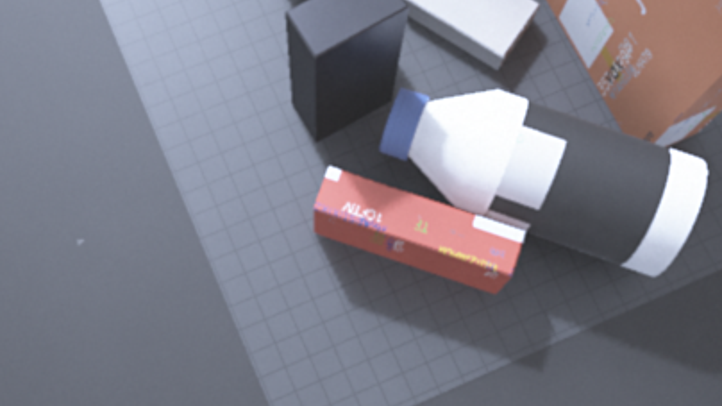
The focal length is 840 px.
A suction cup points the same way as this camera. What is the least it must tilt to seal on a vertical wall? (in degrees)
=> 71
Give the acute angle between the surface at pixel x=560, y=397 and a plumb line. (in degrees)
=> 90
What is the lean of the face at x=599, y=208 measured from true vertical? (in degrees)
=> 52
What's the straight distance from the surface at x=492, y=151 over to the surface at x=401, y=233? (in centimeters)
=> 5.1
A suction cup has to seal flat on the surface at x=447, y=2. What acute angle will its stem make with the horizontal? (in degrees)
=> 90
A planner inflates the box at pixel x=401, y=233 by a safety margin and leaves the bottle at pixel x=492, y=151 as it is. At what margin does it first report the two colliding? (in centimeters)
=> 0.5
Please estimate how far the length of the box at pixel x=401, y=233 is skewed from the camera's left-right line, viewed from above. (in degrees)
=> 19
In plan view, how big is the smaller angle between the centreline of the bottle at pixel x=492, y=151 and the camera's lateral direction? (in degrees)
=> 20
